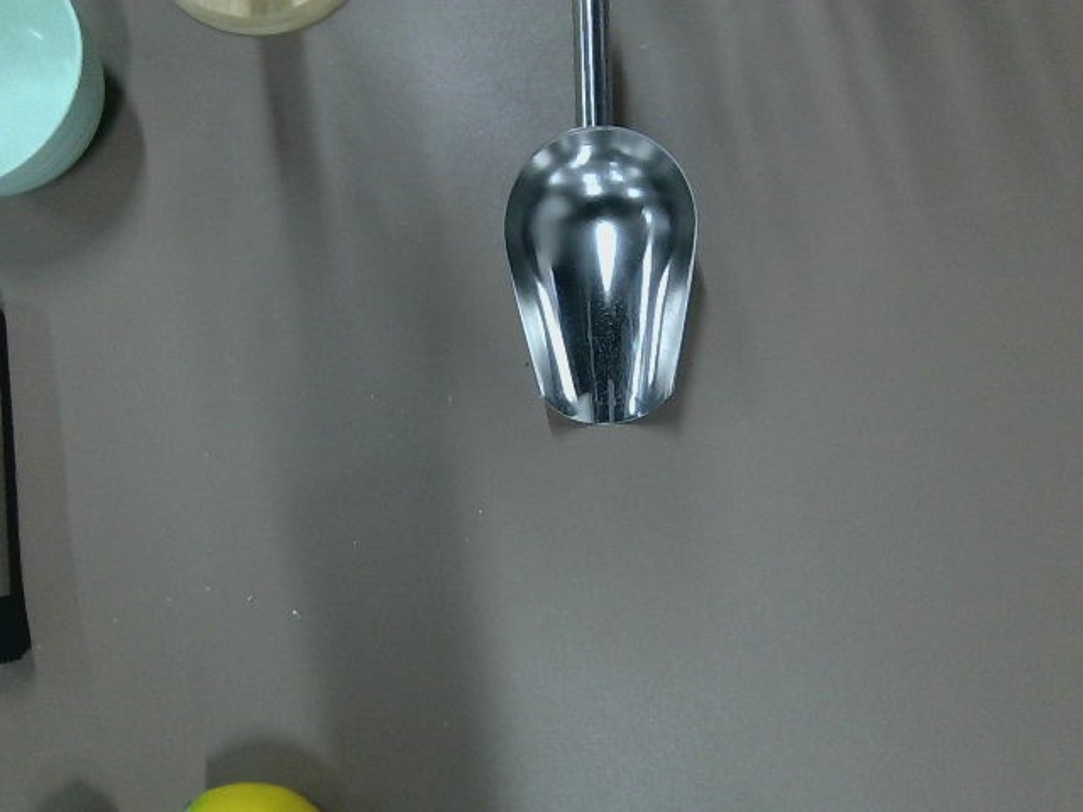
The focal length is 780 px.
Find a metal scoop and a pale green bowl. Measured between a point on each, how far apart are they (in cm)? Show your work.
Metal scoop: at (599, 224), depth: about 39.4 cm
Pale green bowl: at (51, 68), depth: about 45.9 cm
Offset in the image plane: about 33.6 cm
Depth offset = 45.9 - 39.4 = 6.5 cm
Total distance = sqrt(offset in the image plane^2 + depth offset^2) = sqrt(33.6^2 + 6.5^2) = 34.2 cm
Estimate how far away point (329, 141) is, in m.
0.448
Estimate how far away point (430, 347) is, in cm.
43.1
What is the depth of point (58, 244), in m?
0.455
